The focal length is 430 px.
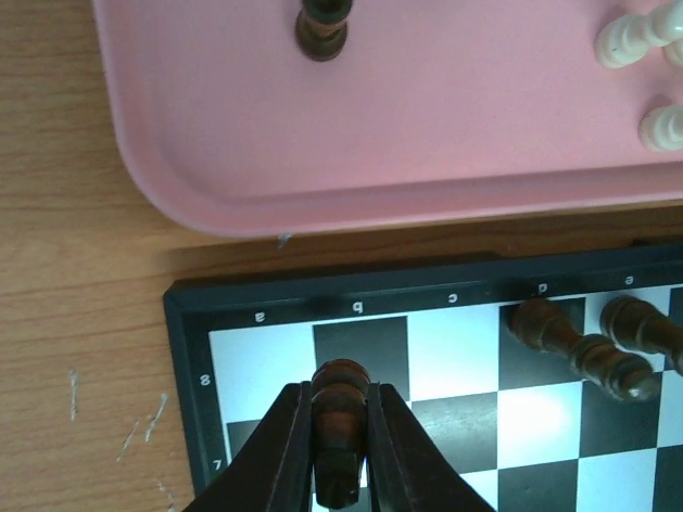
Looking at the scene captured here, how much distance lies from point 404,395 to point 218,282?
0.07 metres

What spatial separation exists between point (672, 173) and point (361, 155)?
114 mm

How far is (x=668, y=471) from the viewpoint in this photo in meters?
0.16

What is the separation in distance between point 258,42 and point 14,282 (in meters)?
0.11

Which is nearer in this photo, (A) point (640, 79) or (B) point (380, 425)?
(B) point (380, 425)

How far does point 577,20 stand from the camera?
0.14 metres

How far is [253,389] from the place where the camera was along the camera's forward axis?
0.14 m

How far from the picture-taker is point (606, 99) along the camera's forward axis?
0.486 ft

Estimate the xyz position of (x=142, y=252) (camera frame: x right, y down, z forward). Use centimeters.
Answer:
(-6.8, -0.1, 14.4)

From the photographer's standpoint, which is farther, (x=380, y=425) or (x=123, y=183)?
(x=123, y=183)

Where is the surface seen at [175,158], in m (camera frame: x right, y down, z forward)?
(-0.054, -0.031, 0.137)

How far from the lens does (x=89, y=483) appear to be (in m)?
0.16

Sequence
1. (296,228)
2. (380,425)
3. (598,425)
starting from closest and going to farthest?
(380,425) < (296,228) < (598,425)

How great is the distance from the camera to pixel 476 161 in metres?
0.15

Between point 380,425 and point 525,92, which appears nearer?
point 380,425

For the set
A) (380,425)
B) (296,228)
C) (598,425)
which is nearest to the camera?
(380,425)

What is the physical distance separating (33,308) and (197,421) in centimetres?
6.9

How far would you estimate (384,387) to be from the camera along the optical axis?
84mm

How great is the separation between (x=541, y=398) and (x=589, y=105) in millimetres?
105

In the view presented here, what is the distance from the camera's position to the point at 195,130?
0.14 metres

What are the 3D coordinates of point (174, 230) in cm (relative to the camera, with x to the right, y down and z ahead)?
(-5.7, -0.9, 14.3)

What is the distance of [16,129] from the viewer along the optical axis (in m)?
0.13

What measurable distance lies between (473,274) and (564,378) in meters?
0.05
